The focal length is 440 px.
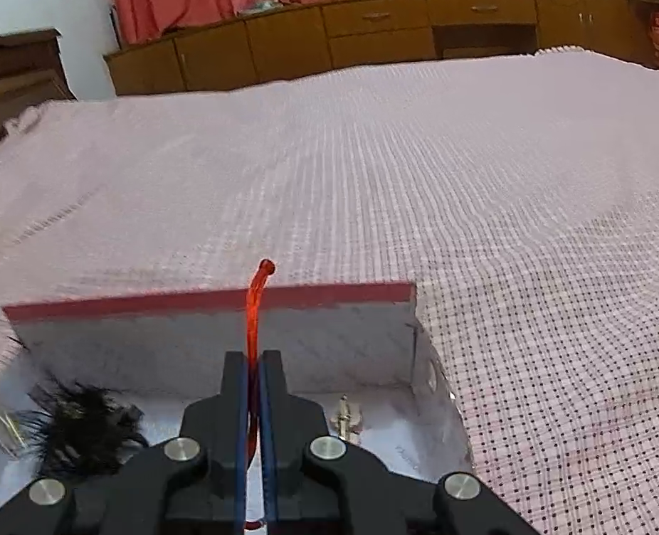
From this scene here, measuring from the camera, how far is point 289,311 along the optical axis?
22.4cm

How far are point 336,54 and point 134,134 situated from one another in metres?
1.332

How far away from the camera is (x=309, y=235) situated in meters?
0.407

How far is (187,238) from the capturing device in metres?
0.436

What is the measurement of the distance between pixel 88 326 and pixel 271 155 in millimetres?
430

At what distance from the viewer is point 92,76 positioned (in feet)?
5.624

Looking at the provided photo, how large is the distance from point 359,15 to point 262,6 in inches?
18.95

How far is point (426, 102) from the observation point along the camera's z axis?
28.42 inches

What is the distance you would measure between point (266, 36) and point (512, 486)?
205.9 cm

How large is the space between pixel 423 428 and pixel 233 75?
6.617 feet

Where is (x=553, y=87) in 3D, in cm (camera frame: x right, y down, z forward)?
(46.4, -34.5, 74.2)

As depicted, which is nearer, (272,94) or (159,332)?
(159,332)

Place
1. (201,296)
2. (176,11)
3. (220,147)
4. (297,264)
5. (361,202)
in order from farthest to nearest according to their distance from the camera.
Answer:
(176,11)
(220,147)
(361,202)
(297,264)
(201,296)

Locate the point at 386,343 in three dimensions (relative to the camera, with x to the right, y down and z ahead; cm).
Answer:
(3.1, 4.1, 23.3)

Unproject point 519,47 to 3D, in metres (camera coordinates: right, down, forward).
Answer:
(1.025, -1.091, 1.890)

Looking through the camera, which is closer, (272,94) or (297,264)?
(297,264)

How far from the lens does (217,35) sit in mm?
1814

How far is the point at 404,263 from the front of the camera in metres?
0.342

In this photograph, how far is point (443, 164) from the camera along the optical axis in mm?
494

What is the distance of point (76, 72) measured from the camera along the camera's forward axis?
1.586 m

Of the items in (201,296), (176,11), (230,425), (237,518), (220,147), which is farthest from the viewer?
(176,11)

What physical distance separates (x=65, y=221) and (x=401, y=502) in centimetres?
61.5

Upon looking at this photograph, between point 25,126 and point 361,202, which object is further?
point 25,126
